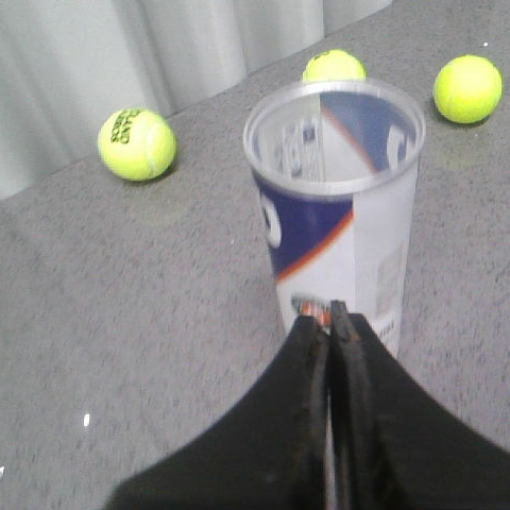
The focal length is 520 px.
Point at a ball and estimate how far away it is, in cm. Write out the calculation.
Location: (136, 138)
Opposite edges: (137, 108), (137, 180)
Span in the image = 180 - 108 = 72 px
Physical span ≈ 6.9 cm
Depth = focal length · physical span / span in the image = 520 · 6.9 / 72 = 49.8 cm
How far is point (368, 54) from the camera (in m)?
0.656
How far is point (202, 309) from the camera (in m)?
0.417
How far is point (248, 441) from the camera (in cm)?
6.9
